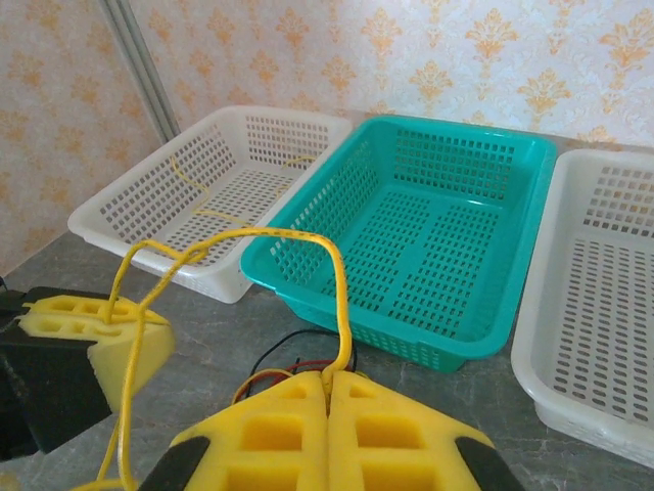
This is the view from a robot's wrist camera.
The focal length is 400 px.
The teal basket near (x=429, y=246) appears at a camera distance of 21 inches.
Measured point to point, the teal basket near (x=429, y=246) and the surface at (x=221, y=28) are 19 inches apart.
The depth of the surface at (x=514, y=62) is 19 inches.
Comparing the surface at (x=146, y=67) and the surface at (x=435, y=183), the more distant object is the surface at (x=146, y=67).
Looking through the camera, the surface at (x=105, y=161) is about 31 inches away.
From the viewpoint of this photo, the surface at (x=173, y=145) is 24 inches away.
